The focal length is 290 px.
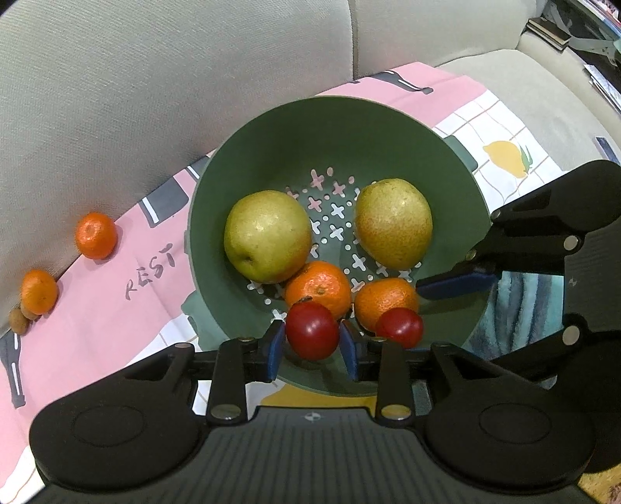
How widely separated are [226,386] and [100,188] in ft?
0.776

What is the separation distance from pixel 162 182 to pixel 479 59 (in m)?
0.610

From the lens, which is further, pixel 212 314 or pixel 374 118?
pixel 374 118

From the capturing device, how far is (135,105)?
187mm

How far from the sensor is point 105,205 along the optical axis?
22.0 cm

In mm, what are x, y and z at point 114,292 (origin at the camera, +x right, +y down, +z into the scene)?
(-168, 28, 206)

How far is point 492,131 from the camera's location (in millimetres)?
274

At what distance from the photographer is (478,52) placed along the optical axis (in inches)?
17.01

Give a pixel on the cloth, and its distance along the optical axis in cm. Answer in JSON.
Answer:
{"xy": [97, 330], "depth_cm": 19.4}

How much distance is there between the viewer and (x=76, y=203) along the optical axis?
0.196m

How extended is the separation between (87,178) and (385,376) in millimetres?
268

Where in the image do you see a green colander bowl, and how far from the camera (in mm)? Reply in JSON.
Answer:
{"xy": [388, 128], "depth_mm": 204}

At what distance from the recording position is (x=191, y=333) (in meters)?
0.194

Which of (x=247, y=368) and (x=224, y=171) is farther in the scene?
(x=224, y=171)

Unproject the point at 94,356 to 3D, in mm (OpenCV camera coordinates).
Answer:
(-184, 81, 186)

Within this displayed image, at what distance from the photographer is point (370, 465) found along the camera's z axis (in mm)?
45

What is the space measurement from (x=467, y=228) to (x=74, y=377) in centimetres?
34.6

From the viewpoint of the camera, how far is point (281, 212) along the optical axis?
0.600 feet

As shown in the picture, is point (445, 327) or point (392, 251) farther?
point (392, 251)
